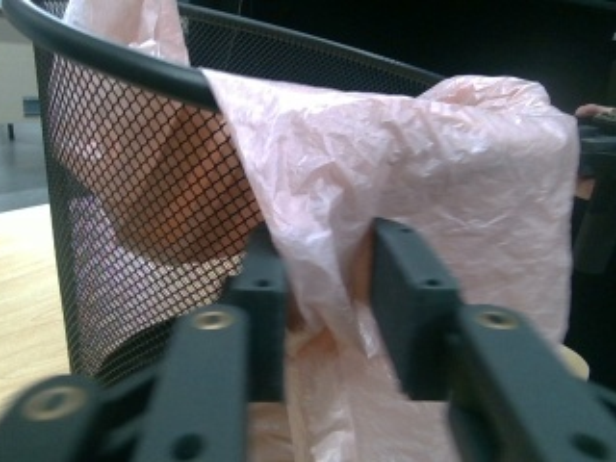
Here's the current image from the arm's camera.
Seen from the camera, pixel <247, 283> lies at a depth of 3 in.
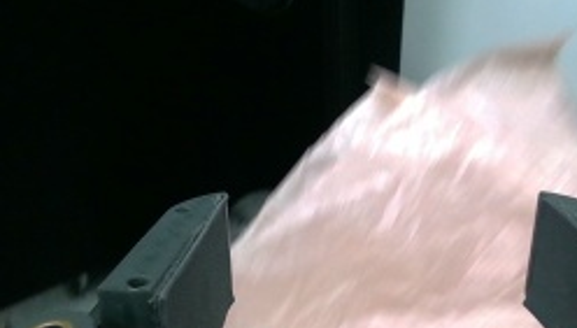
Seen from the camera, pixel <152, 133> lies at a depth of 58 in.
